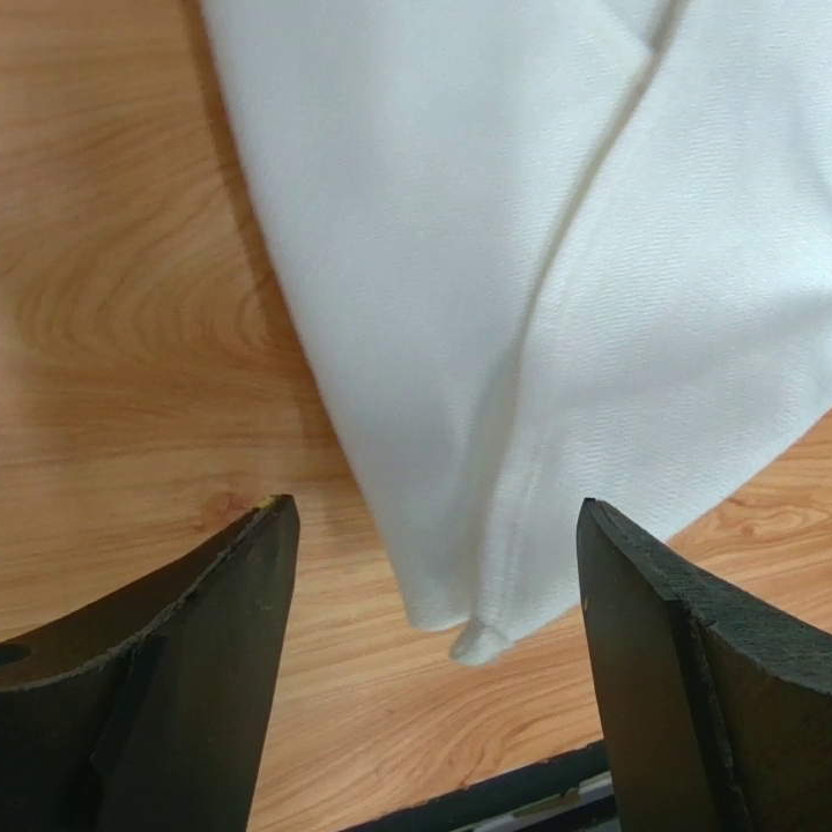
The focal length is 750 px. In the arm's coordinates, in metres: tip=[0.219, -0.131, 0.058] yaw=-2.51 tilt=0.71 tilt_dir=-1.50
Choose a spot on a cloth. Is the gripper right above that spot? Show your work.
Cloth: at (592, 192)
Spot straight below the gripper: (368, 455)
Gap right in the image: about 0.062 m
Gap up in the image: about 0.063 m
Image right, in the arm's axes = (cos(yaw), sin(yaw)) = (cos(-2.51), sin(-2.51)) = (-0.807, -0.590)
Image up, in the arm's axes = (-sin(yaw), cos(yaw)) = (0.590, -0.807)
Move = gap right * image right + gap up * image up = 0.062 * (-0.807, -0.590) + 0.063 * (0.590, -0.807) = (-0.013, -0.087) m
New position = tip + move = (0.219, -0.131) + (-0.013, -0.087) = (0.206, -0.218) m
Length of the move = sqrt((-0.013)^2 + (-0.087)^2) = 0.088 m
Lined up (within 0.02 m)? 0.088 >= 0.02, so no
